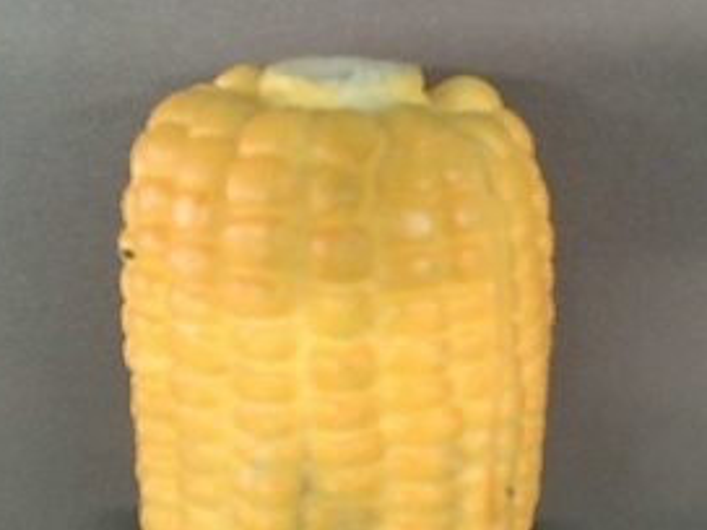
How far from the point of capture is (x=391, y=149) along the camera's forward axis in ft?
0.355

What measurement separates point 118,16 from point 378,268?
5.9 cm

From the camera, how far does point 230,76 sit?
0.400 feet

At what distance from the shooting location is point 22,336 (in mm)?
152

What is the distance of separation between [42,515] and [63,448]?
12 mm

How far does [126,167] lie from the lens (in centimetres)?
14.4

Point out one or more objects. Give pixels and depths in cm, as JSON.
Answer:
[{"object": "corn", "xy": [336, 409], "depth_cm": 10.9}]

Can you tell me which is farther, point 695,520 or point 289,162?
point 695,520

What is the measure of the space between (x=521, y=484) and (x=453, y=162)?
4.0cm

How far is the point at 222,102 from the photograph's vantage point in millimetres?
113

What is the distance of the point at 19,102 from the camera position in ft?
0.470

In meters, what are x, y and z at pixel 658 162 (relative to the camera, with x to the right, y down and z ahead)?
(0.043, -0.014, 0.137)

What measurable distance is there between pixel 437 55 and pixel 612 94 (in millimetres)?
25

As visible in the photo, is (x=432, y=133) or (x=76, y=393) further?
(x=76, y=393)

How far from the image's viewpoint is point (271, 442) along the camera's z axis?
11.1cm

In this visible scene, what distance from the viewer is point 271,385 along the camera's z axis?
0.109m

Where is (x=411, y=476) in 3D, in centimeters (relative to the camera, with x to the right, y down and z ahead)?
(0.7, 2.3, 11.2)
